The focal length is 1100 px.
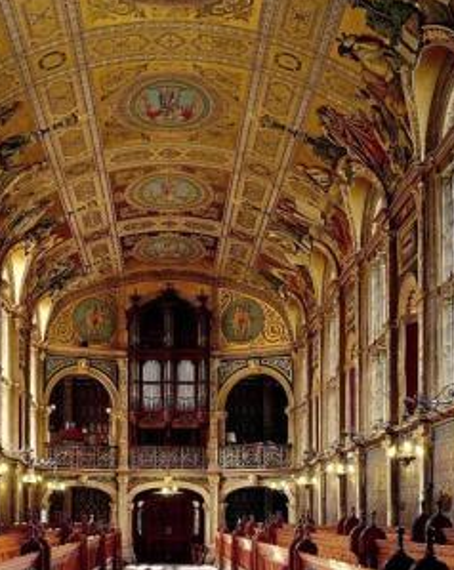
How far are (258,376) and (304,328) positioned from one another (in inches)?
196

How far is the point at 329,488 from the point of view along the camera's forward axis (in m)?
32.4

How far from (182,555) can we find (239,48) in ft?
83.2

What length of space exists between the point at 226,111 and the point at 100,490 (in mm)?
20651

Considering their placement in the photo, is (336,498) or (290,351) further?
(290,351)

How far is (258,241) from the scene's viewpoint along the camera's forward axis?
34.6m

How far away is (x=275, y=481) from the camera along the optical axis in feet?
133

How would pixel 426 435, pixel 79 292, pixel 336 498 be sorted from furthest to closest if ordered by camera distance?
pixel 79 292, pixel 336 498, pixel 426 435

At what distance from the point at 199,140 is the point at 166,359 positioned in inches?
611

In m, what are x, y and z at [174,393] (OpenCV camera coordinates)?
(-1.99, 4.13, 41.62)

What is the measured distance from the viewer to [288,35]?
21.0m

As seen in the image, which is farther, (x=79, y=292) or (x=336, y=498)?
(x=79, y=292)

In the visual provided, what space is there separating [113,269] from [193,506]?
413 inches

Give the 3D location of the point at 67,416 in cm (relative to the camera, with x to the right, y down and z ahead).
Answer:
(-608, 503, 4162)

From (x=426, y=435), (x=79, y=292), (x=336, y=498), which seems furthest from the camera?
(x=79, y=292)

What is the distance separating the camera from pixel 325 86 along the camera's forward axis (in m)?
22.4

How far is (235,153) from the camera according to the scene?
1100 inches

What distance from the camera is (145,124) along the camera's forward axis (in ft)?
86.5

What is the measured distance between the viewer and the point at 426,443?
2001cm

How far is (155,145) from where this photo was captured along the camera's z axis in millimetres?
27577

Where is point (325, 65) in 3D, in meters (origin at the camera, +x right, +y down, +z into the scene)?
(1.89, -4.24, 21.55)

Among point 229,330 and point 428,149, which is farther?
point 229,330

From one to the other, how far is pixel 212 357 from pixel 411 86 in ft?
74.3
